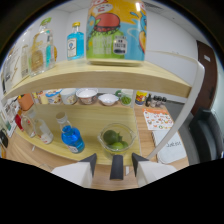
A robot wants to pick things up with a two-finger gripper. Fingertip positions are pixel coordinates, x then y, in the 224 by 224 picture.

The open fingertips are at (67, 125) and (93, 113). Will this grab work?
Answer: No

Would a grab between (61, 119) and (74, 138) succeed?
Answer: Yes

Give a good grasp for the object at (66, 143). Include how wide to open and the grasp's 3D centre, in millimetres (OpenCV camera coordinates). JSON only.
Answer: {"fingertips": [[54, 136], [80, 122]], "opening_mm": 56, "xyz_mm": [-77, 29, 134]}

